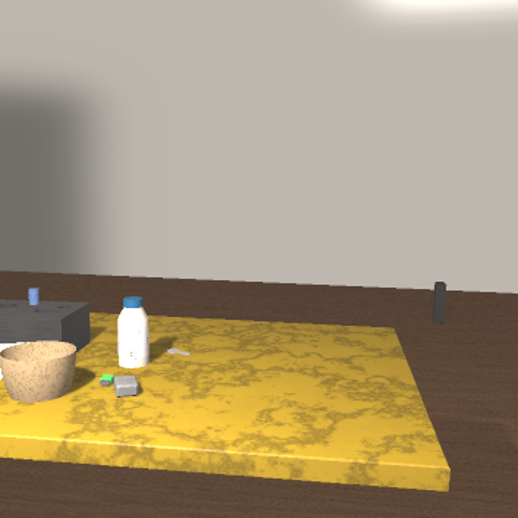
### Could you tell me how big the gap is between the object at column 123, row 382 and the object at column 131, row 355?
Roughly 68 mm

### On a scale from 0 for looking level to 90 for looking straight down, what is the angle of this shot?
Roughly 8°

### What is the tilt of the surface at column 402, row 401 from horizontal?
Roughly 0°

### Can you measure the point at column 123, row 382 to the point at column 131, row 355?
Roughly 117 mm

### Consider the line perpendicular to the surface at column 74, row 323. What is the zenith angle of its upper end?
Roughly 89°

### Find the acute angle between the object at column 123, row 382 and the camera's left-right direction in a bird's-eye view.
Roughly 73°

